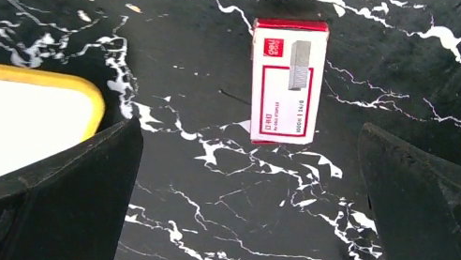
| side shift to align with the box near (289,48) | 20 millimetres to the right |
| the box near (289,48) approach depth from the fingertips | 54 millimetres |
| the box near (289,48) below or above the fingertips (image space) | above |
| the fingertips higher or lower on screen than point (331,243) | higher |
